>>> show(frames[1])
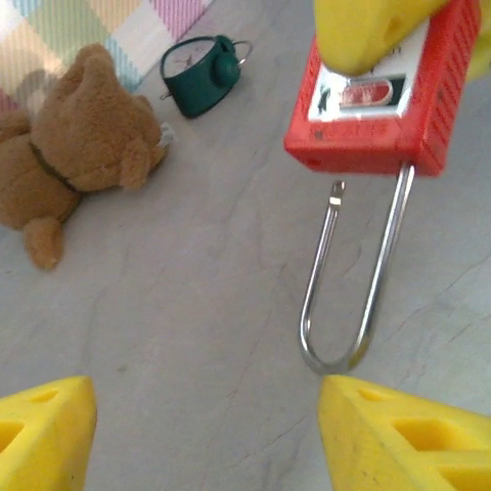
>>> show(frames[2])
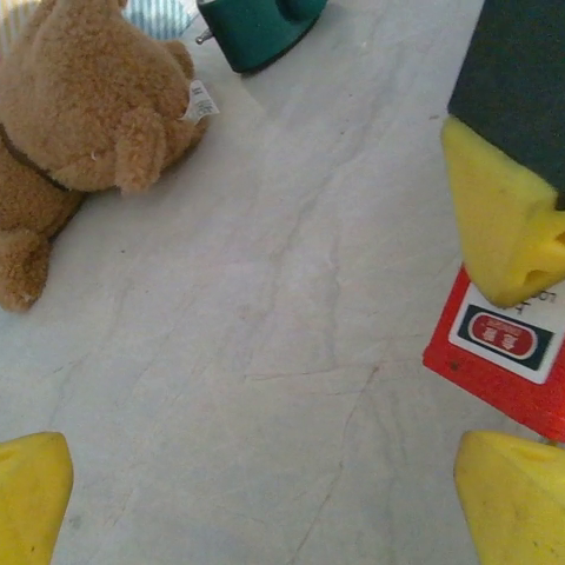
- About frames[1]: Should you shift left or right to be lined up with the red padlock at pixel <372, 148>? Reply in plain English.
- To center on the red padlock at pixel <372, 148>, the arm must translate right.
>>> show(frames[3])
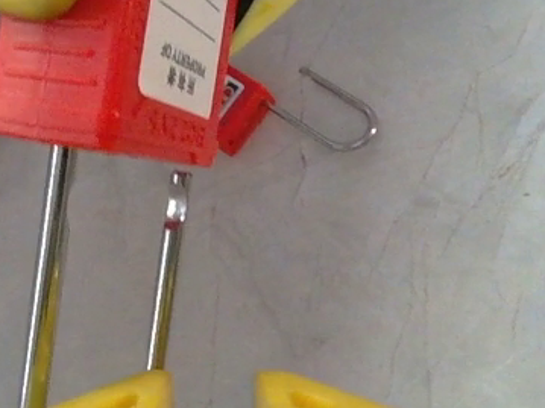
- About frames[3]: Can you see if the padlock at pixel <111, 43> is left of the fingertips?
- Yes.
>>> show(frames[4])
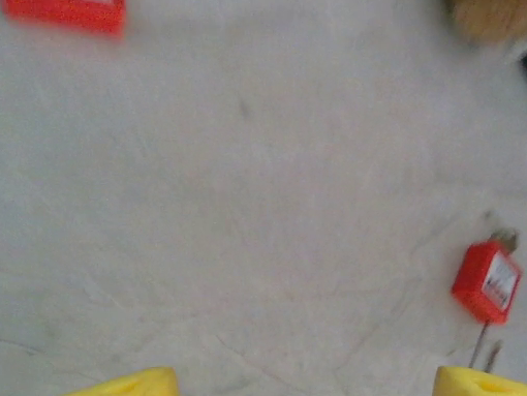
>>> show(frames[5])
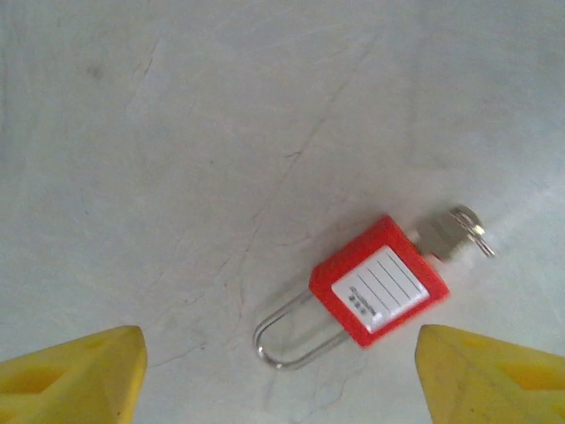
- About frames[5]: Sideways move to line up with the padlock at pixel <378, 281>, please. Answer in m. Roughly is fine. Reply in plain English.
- Laterally, the padlock at pixel <378, 281> lies away from the gripper tips by 0.04 m to the right.
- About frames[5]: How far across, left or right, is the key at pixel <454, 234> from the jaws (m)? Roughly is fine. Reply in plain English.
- The arm's lateral step to align the jaws with the key at pixel <454, 234> is 0.07 m to the right.
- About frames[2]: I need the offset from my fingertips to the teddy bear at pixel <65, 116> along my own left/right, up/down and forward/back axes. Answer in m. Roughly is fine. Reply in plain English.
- To bring the fingertips to the teddy bear at pixel <65, 116>, the gripper must move 0.12 m to the left, 0.04 m up and 0.23 m forward.
